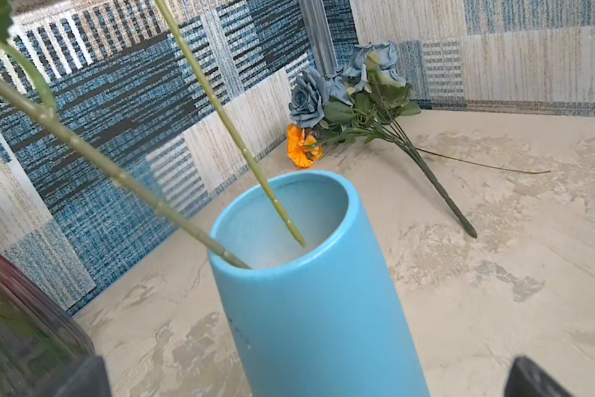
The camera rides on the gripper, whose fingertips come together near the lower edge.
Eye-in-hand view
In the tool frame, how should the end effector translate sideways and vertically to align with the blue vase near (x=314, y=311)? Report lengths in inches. 0.2 inches right, 1.4 inches down
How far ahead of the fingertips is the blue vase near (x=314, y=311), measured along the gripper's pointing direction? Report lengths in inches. 2.0 inches
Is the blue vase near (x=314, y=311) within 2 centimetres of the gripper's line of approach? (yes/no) no
